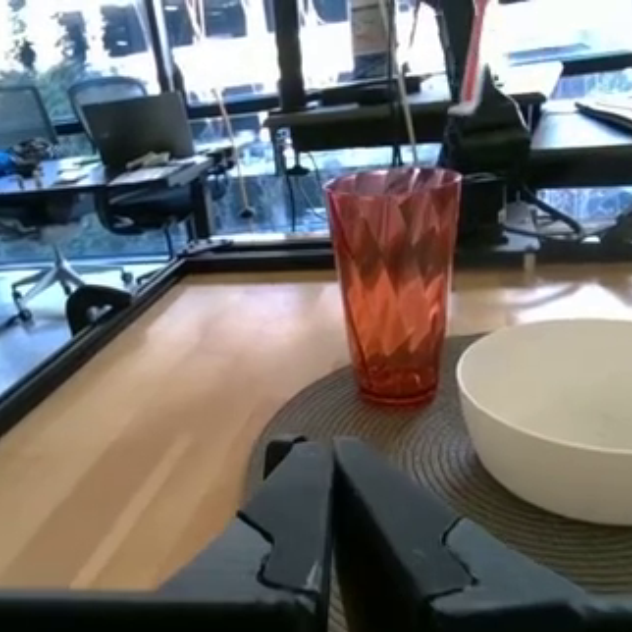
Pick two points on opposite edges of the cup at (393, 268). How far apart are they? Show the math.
Real size ≈ 16.7 cm
Opposite edges: (393, 169), (393, 405)
Size in pixels = 405 - 169 = 236 px
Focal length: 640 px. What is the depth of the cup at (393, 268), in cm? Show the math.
Distance = focal length * real size / size in pixels = 640 * 16.7 / 236 = 45.3 cm
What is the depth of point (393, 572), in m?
0.068
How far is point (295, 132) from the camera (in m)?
1.080
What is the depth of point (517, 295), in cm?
63.7
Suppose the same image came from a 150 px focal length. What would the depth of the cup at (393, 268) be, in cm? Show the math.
Distance = focal length * real size / size in pixels = 150 * 16.7 / 236 = 10.6 cm
